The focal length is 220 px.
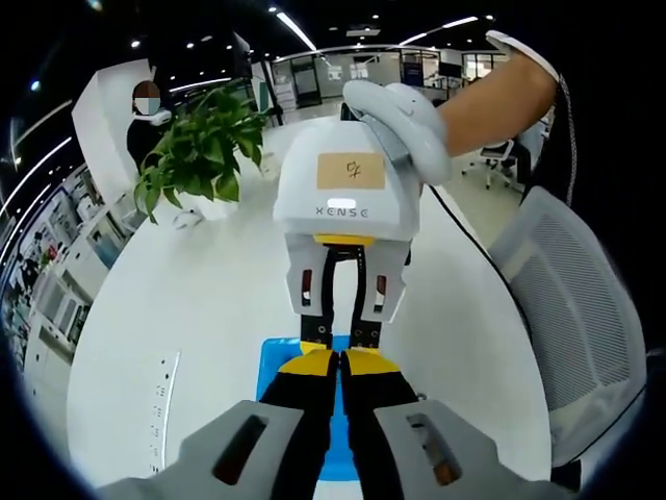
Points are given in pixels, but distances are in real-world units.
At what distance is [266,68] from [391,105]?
175.3 cm

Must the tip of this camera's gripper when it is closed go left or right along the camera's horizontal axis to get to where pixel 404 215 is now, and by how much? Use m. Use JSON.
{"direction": "right", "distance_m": 0.023}

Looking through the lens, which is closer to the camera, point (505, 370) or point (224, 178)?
point (505, 370)

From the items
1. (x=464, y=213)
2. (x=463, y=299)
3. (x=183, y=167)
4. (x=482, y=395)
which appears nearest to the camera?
(x=482, y=395)

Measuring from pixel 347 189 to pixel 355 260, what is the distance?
310 mm

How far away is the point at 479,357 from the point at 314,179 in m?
0.301

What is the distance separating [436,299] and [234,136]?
1.738ft

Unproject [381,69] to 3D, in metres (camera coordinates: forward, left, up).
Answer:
(3.956, -1.077, 4.465)

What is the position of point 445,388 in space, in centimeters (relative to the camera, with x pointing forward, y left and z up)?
(21.1, -13.5, -17.0)

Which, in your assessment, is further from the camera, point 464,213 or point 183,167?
point 464,213

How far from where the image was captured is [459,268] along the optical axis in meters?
0.336

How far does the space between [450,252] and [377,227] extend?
34.2cm

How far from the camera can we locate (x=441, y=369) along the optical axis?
0.754ft

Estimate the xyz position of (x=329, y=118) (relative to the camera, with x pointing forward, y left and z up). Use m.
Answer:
(1.274, 0.054, 0.884)

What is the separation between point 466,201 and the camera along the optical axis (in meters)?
1.633

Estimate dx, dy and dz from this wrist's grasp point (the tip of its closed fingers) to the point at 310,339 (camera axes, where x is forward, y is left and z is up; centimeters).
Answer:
(4.0, 2.4, -0.8)

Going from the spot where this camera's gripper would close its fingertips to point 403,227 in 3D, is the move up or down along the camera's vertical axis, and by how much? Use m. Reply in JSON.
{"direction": "up", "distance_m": 0.068}

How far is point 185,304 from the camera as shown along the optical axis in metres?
0.359

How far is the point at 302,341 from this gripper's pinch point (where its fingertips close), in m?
0.052

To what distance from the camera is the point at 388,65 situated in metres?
3.852

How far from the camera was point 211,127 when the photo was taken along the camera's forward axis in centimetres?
36.5

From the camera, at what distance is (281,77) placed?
4249 mm

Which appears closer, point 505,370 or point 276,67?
point 505,370

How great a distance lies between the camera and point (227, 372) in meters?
0.260

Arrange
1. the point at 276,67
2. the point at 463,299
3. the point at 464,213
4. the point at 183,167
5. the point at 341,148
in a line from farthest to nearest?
the point at 276,67 > the point at 464,213 > the point at 183,167 > the point at 463,299 > the point at 341,148

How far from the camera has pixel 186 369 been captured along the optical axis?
26.1 cm

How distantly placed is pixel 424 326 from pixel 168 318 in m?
0.474
